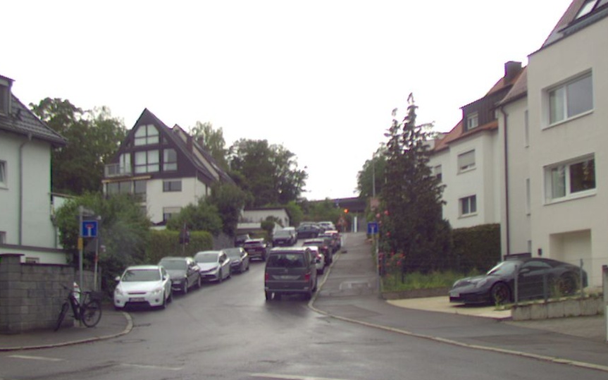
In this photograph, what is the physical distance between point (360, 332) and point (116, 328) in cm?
717

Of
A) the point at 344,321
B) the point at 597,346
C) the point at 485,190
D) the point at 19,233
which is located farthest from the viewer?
the point at 485,190

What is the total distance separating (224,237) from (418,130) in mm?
22077

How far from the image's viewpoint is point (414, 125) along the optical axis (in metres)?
33.4

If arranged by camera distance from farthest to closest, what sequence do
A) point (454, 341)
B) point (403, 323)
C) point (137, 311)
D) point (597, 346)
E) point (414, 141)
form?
point (414, 141) > point (137, 311) > point (403, 323) > point (454, 341) > point (597, 346)

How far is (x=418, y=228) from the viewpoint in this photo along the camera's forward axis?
31.8 metres

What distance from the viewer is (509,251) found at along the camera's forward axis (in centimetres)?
3349

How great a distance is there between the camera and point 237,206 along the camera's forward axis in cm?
5418

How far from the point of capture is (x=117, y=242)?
2681cm

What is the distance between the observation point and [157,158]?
6946 cm

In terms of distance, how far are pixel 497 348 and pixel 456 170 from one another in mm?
35861

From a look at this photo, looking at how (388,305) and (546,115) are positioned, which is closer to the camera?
(388,305)

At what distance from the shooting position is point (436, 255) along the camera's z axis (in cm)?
3108

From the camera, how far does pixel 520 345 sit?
536 inches

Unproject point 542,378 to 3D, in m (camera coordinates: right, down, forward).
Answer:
(3.13, 2.41, 9.32)

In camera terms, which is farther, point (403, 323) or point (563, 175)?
point (563, 175)

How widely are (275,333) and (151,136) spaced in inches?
2180

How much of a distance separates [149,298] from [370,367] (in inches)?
562

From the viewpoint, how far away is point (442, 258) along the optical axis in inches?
1248

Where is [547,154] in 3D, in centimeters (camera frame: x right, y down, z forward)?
(962, -131, 2924)

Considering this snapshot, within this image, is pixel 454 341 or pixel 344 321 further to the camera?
pixel 344 321

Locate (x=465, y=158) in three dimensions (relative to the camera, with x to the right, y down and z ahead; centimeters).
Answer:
(1042, -186, 4720)

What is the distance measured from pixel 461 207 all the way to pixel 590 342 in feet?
111
